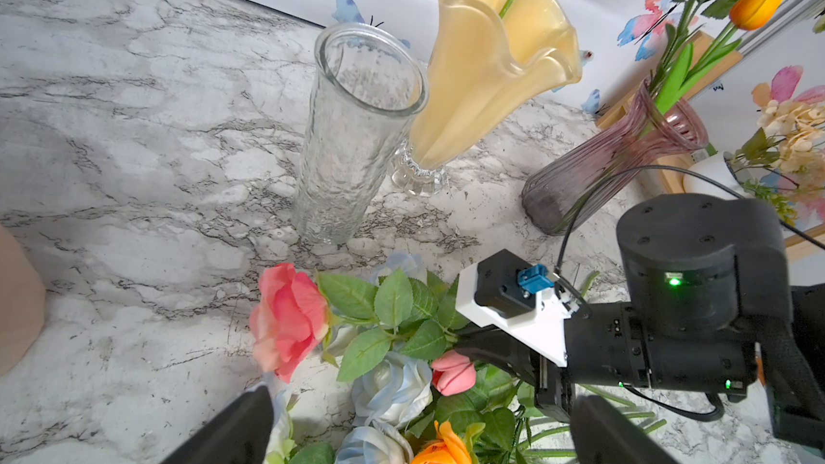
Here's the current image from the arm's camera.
### Report the horizontal and vertical correction that brings the gripper in line with the purple vase at pixel (x=649, y=135). (Unit: m)
0.243 m to the right, 0.011 m up.

### the pink rose at pixel (x=456, y=374) less than 0.44 m from the end effector fingertips
Yes.

### How far ahead of the fingertips is the purple vase at pixel (x=649, y=135), measured along the gripper's pointing direction, in m?
About 0.285 m.

